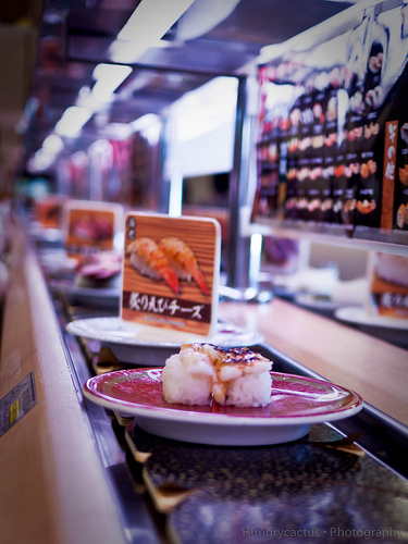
> how far away is the plate in background near (153,338) from the camera in this shot
Options: 136.5 centimetres | 431.2 centimetres | 76.8 centimetres | 242.6 centimetres
76.8 centimetres
> Which is at a greater distance from the camera, the menu sign card near (171,272) or the sushi piece near (217,376)?
Options: the sushi piece | the menu sign card
the menu sign card
> How far from the camera would you say the white oval plate near (218,418) is?
Options: 55.7 centimetres | 26.6 centimetres
55.7 centimetres
> Estimate the distance between the camera and the spot at pixel (334,42).
Options: 88.7 centimetres | 501.3 centimetres | 281.4 centimetres | 158.0 centimetres
88.7 centimetres
